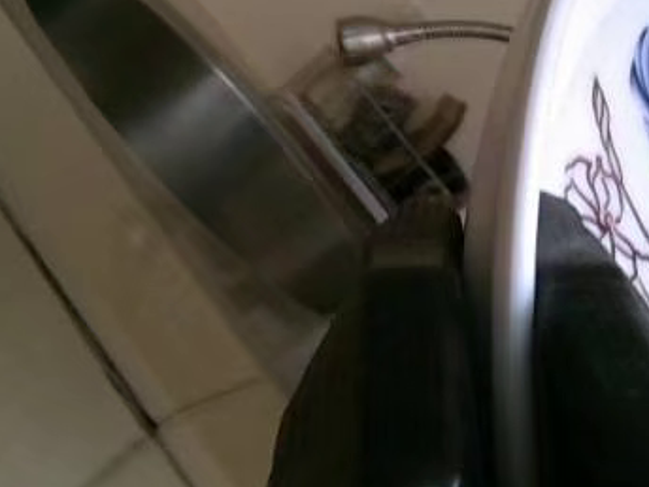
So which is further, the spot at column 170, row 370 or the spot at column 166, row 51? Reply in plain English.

In terms of distance to the camera, between the spot at column 170, row 370 and the spot at column 166, row 51 the larger belongs to the spot at column 166, row 51.

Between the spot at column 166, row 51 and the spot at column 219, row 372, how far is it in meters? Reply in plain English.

The estimated distance from the spot at column 166, row 51 to the spot at column 219, row 372 is 0.493 meters.

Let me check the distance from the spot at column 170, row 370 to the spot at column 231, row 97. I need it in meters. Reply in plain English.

Going straight from the spot at column 170, row 370 to the spot at column 231, row 97 covers 0.521 meters.

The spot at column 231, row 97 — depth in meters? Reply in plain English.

The spot at column 231, row 97 is at a depth of 0.751 meters.

